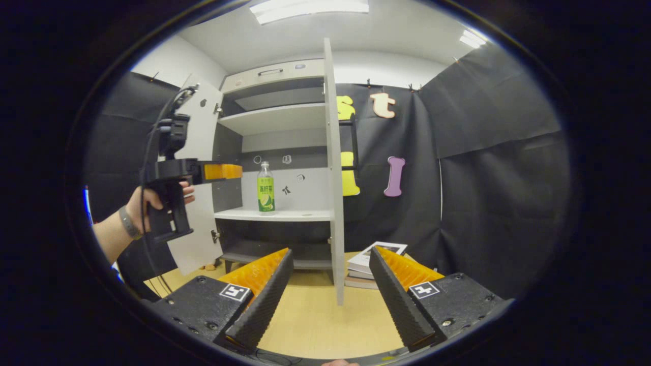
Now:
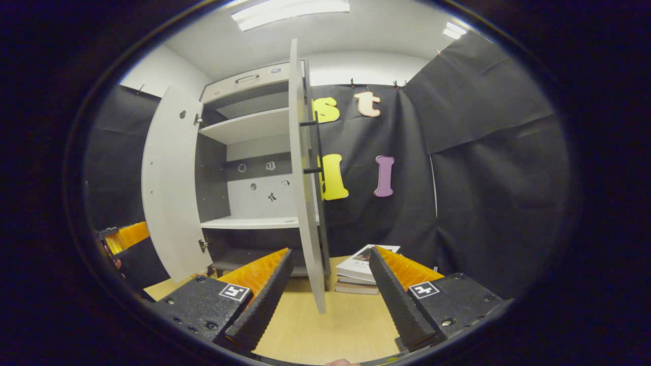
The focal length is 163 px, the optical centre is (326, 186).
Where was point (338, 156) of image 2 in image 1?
[352, 154]
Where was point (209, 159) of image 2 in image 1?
[225, 149]
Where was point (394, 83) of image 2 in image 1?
[410, 86]
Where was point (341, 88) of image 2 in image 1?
[357, 87]
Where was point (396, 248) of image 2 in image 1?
[404, 246]
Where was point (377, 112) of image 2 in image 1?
[392, 113]
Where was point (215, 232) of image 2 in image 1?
[228, 222]
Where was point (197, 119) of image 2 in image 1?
[217, 108]
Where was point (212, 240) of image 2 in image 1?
[224, 231]
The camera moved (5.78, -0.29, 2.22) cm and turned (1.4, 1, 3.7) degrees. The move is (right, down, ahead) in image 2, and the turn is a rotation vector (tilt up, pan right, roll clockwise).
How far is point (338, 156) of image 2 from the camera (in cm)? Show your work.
Match in image 1: (352, 154)
Lens distortion: small
Corrected for the turn = (352, 154) rotated by (-1.4, -1, -3.7) degrees = (347, 157)
Shift in x = 347 - 338 = 9 px, too small to triangulate
Estimated depth ≈ 96.8 cm
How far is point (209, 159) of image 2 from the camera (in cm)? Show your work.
Match in image 1: (225, 149)
Lens distortion: too large to triangulate
Estimated depth ≈ 59.3 cm
